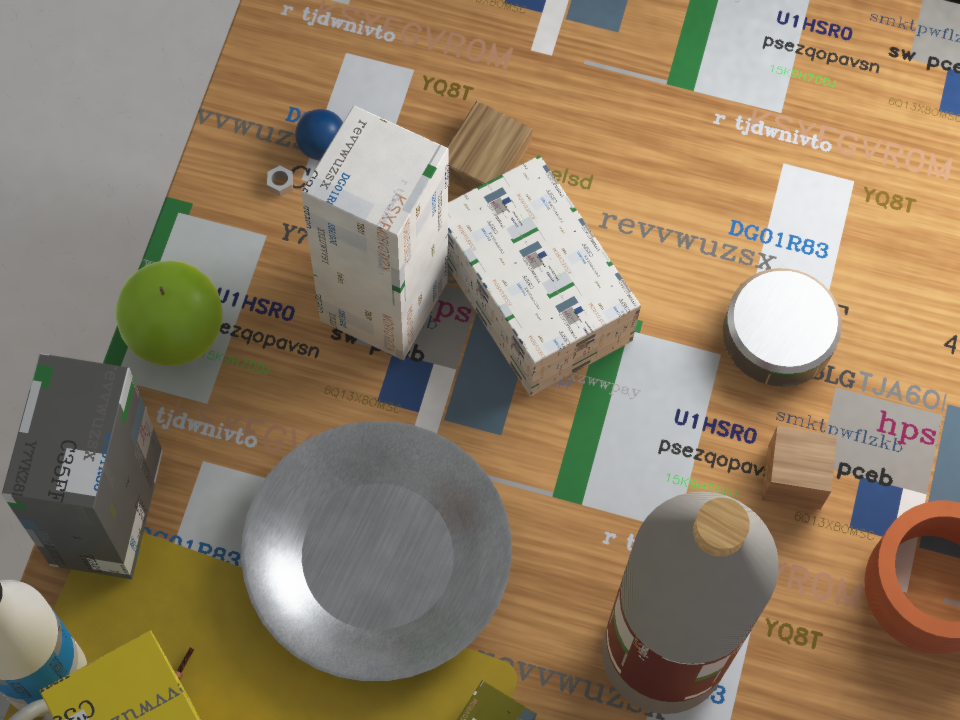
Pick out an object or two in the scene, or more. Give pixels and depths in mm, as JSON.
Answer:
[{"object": "can", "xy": [782, 327], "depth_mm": 1436}, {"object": "cube", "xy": [799, 467], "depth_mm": 1387}]

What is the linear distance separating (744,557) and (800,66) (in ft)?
1.88

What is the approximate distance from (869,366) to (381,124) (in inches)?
16.94

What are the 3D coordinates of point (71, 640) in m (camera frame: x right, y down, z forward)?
(-0.275, 0.189, 1.310)

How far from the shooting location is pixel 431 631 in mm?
1370

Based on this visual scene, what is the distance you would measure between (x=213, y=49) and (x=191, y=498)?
1.15m

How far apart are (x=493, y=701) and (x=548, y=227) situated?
1.140ft

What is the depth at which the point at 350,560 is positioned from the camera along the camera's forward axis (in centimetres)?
139.4

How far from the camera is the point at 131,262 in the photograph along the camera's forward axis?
7.659ft

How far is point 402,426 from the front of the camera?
141.2cm

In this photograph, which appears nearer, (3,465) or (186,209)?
(186,209)

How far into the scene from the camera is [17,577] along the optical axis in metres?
2.19

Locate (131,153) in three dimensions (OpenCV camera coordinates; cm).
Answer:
(-42.8, -25.4, 238.9)

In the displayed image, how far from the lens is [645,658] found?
1.25 metres

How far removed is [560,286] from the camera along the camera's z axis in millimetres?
1408

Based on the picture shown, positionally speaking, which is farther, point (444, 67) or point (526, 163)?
point (444, 67)

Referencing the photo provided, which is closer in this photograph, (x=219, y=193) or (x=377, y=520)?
(x=377, y=520)

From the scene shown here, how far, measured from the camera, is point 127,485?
132.4 cm
